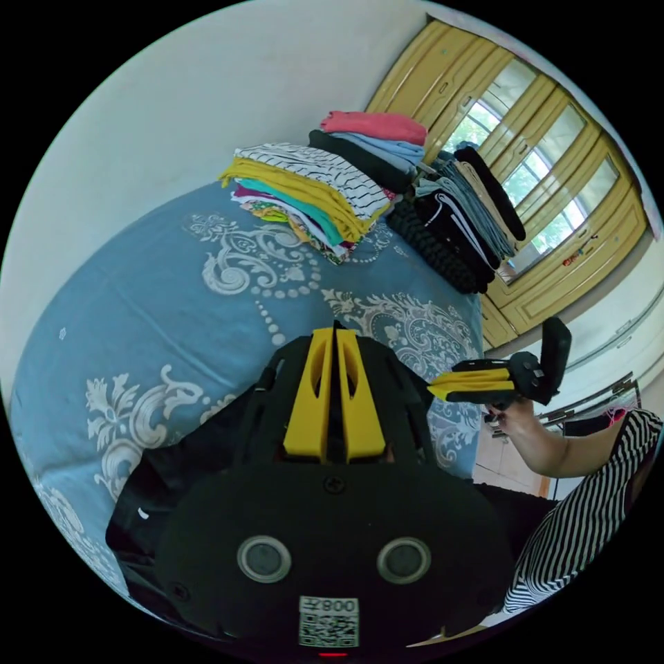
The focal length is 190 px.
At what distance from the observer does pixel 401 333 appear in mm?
444

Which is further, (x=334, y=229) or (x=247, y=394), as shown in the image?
(x=334, y=229)

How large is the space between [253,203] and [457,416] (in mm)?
753

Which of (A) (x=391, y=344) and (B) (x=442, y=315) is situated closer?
(A) (x=391, y=344)

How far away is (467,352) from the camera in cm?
52.0

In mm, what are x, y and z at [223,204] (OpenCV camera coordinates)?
(-319, -384, 424)

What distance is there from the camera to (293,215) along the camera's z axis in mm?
401

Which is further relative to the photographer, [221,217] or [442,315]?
[442,315]

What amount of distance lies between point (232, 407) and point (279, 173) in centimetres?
47.4

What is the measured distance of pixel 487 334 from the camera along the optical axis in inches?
58.61

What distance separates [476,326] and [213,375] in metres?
0.80

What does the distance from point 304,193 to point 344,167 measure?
0.23m

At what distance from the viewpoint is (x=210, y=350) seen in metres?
0.28

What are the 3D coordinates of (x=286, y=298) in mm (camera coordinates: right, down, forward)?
(-96, -78, 369)

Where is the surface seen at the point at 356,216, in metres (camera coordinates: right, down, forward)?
(0.046, -0.258, 0.366)

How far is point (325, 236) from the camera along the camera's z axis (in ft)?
1.37

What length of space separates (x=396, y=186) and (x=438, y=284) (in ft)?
1.38

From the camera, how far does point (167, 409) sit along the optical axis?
21.2cm

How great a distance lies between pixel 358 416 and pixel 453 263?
760 mm

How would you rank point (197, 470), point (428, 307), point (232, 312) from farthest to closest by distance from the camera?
point (428, 307), point (232, 312), point (197, 470)

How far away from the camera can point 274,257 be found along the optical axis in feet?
1.33

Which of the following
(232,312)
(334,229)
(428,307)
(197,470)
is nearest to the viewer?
(197,470)

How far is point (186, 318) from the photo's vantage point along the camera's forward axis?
278 millimetres
